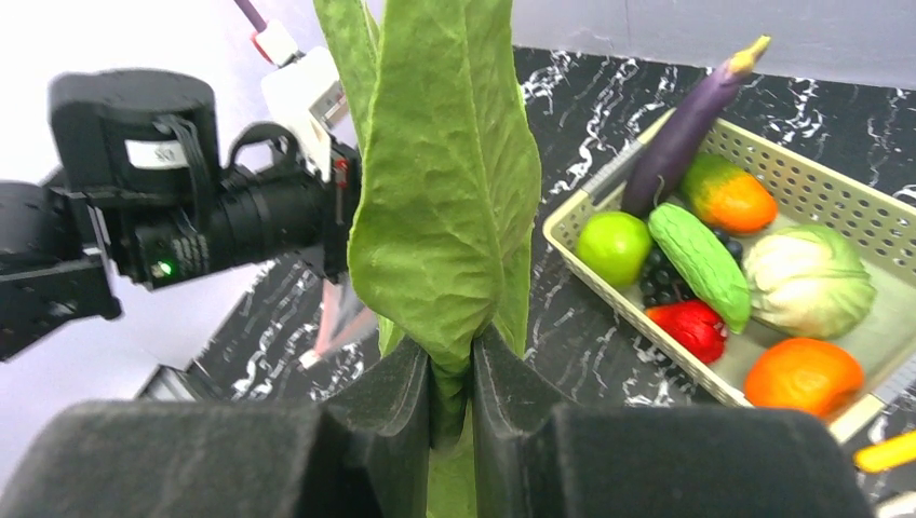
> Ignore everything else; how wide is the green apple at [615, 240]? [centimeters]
It's about 6.4 centimeters across.
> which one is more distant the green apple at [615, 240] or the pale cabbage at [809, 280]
The green apple, I'd say.
